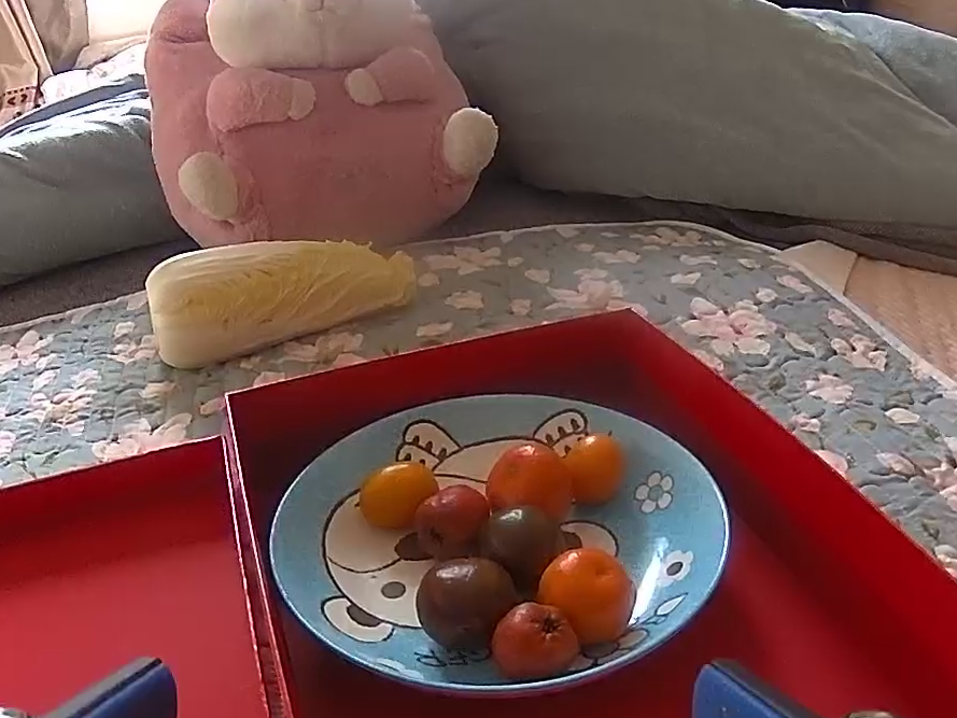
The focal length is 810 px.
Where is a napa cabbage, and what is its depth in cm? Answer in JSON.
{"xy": [280, 294], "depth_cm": 55.2}
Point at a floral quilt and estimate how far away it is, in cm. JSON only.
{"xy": [866, 362], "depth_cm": 49.1}
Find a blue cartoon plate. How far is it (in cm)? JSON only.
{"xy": [694, 503], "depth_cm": 35.9}
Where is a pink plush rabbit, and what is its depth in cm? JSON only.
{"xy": [306, 94], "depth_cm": 63.8}
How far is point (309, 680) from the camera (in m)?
0.32
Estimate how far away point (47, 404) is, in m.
0.55
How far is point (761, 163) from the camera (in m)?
0.68
